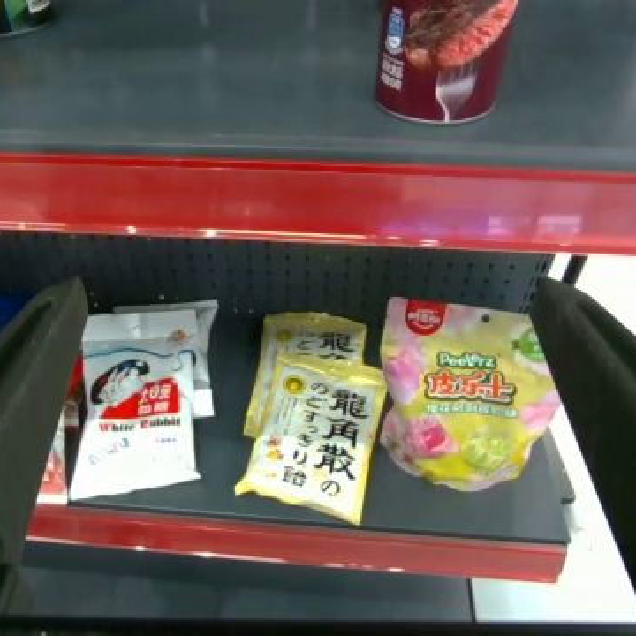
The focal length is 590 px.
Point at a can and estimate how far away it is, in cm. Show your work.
Position in the image: (446, 36)
Endpoints: (382, 52), (504, 64)
Apparent size = sqrt((504 - 382)^2 + (64 - 52)^2) = 123 px
Real size ≈ 5.9 cm
Distance from the camera = focal length * real size / apparent size = 590 * 5.9 / 123 = 28.3 cm
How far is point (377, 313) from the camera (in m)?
0.79
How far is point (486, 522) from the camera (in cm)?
59.5
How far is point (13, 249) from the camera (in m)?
0.76
